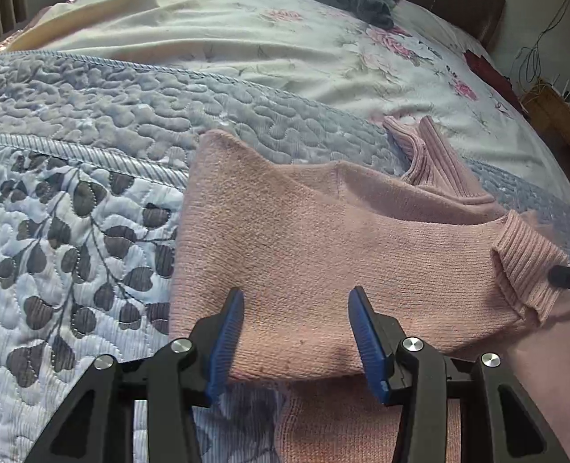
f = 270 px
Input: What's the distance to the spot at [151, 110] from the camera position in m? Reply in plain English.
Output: 0.213 m, roughly.
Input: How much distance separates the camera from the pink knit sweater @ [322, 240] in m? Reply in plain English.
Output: Maybe 0.162 m.
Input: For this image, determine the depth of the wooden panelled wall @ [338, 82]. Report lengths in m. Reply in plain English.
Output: No wooden panelled wall in view, so I can't say.
